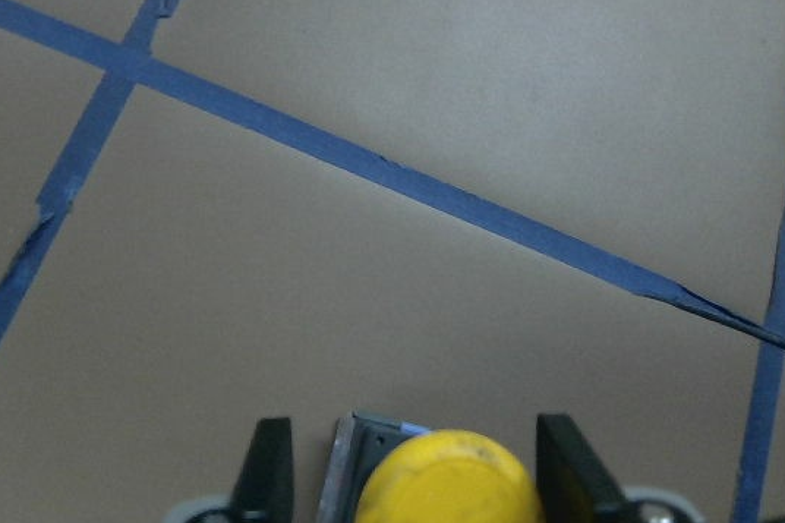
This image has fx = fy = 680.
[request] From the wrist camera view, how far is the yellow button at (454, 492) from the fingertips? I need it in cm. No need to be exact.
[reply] 3 cm
